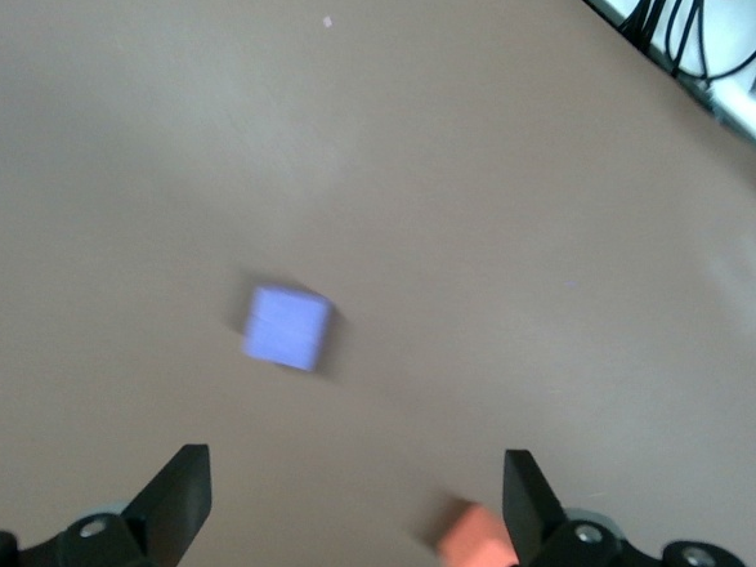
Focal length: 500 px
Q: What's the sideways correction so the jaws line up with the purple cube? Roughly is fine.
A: 8 cm to the left.
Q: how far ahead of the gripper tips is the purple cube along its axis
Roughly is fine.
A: Approximately 29 cm.
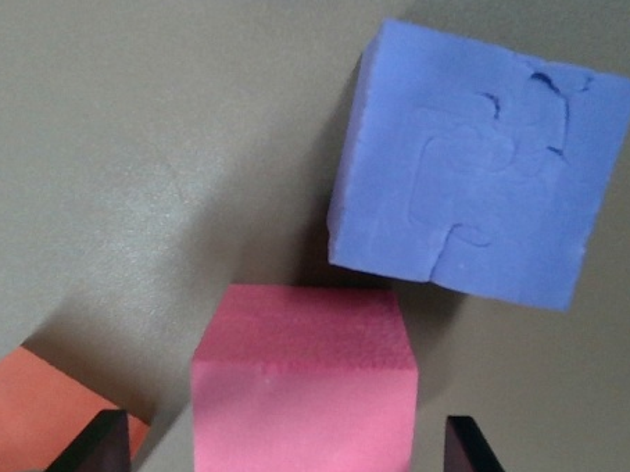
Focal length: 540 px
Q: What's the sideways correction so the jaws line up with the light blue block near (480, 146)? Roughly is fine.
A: 5 cm to the right.
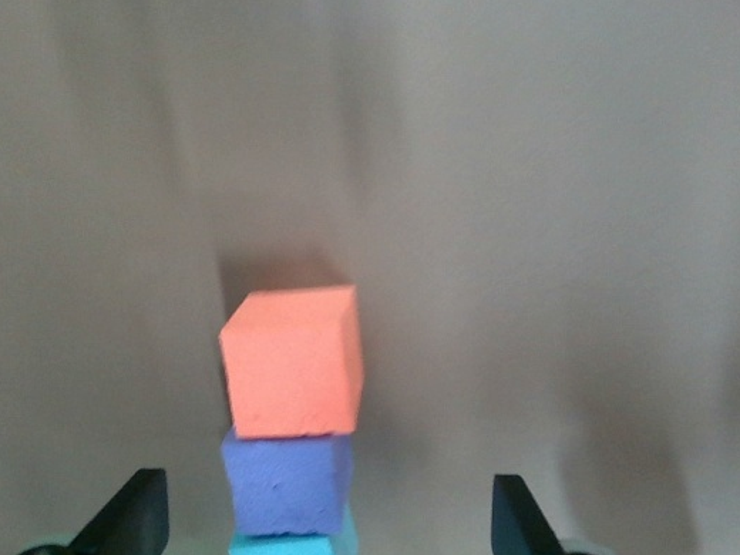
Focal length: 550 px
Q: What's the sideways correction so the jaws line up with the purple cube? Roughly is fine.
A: 3 cm to the left.
